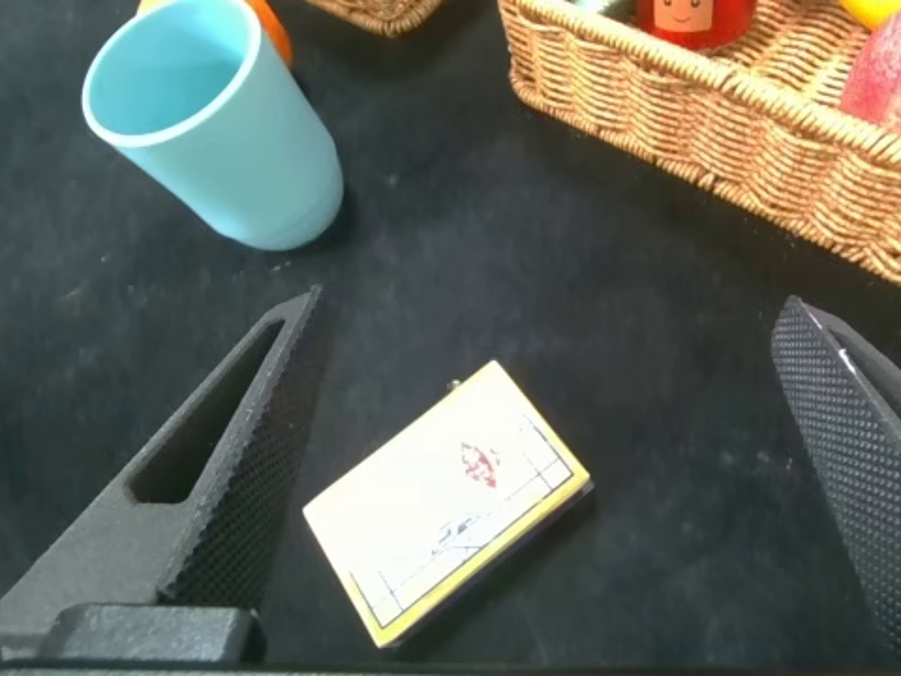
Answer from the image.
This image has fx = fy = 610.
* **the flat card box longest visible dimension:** 97mm
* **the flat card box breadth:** 62mm
